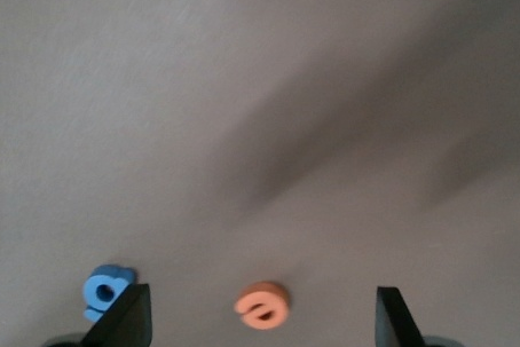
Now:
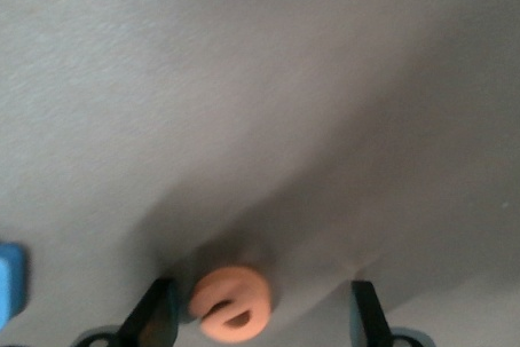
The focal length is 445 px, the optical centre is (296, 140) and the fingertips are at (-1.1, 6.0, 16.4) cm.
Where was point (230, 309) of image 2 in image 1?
[262, 309]
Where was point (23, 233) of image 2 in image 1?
[134, 261]
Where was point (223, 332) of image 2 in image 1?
[256, 323]
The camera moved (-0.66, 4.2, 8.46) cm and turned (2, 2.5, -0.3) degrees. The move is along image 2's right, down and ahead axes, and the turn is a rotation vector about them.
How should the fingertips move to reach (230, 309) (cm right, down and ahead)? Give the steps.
Same point in image 1: (262, 309)
Lens distortion: small
Without the rotation = (262, 309) rotated by (-2, -2.5, 0.3) degrees = (241, 328)
Parallax in y = 328 - 309 = 19 px
Pixels from centre = 328 - 140 = 188 px
Depth = (focal length · move down - pixels from centre · move ahead) / parallax = (445 · 4.2 - 188 · 8.46) / 19 = (1869 - 1590.48) / 19 = 278.52 / 19 = 14.7 cm
Right of the camera = (x - centre x) · depth / focal length = (230 - 296) · 14.7 / 445 = -2.2 cm
Down from the camera = (y - centre y) · depth / focal length = (309 - 140) · 14.7 / 445 = 5.6 cm
Offset = (right, down, depth) - fingertips = (-2.2, 5.6, 14.7) - (-1.1, 6.0, 16.4) = (-1.1, -0.4, -1.7) cm
If I closed now, would that point be between the fingertips? yes
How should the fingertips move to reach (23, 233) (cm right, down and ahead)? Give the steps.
Same point in image 1: (134, 261)
Lens distortion: small
Without the rotation = (134, 261) rotated by (-2, -2.5, 0.3) degrees = (109, 279)
Parallax in x = 109 - 23 = 86 px
Pixels from centre = 109 - 296 = -187 px
Depth = (focal length · move right - pixels from centre · move ahead) / parallax = (445 · (-0.66) - (-187) · 8.46) / 86 = (-293.7 - (-1582.02)) / 86 = 1288.32 / 86 = 15.0 cm
Right of the camera = (x - centre x) · depth / focal length = (23 - 296) · 15.0 / 445 = -9.2 cm
Down from the camera = (y - centre y) · depth / focal length = (233 - 140) · 15.0 / 445 = 3.1 cm
Offset = (right, down, depth) - fingertips = (-9.2, 3.1, 15.0) - (-1.1, 6.0, 16.4) = (-8.1, -2.9, -1.4) cm
If I closed now, would that point be between the fingertips? no
